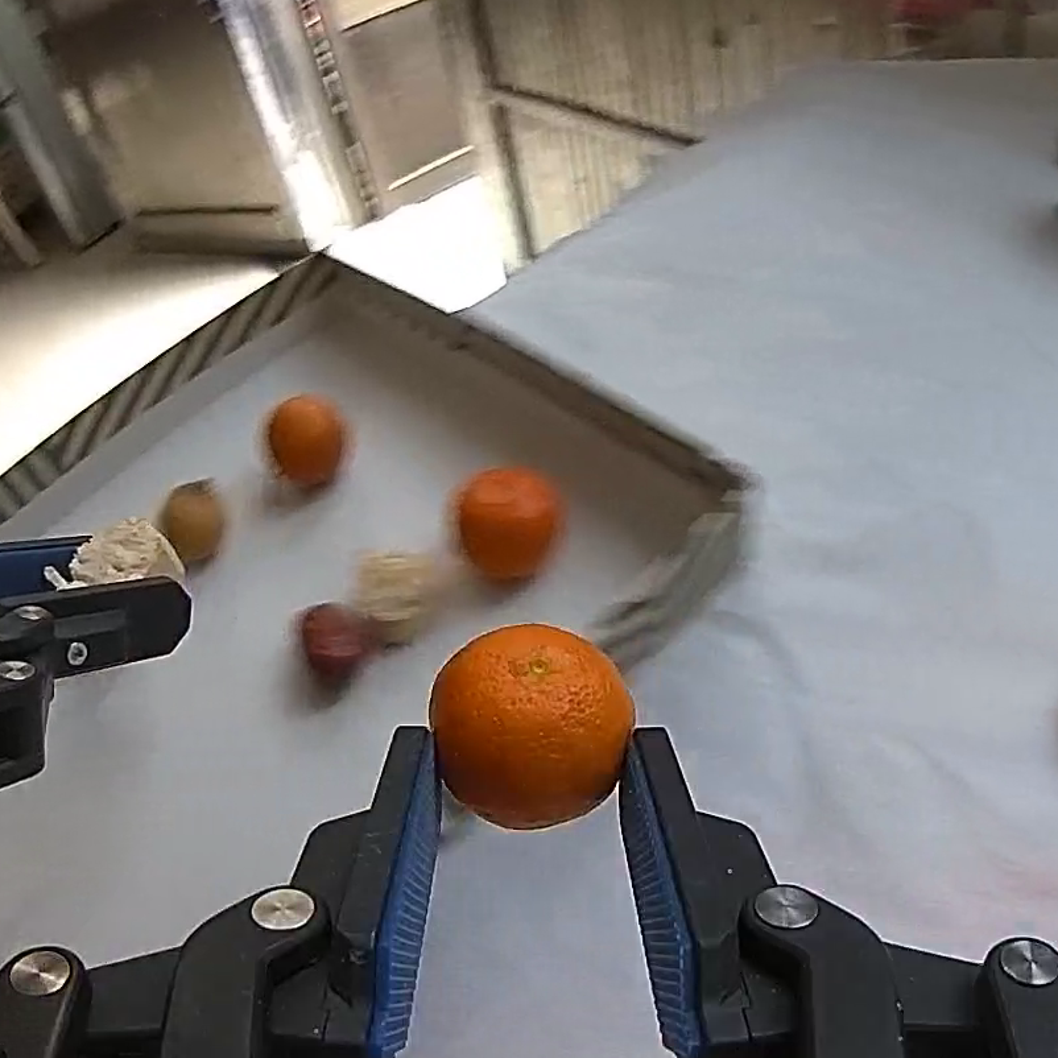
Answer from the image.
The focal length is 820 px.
- grip width for the small orange @ (525, 709): 29 millimetres
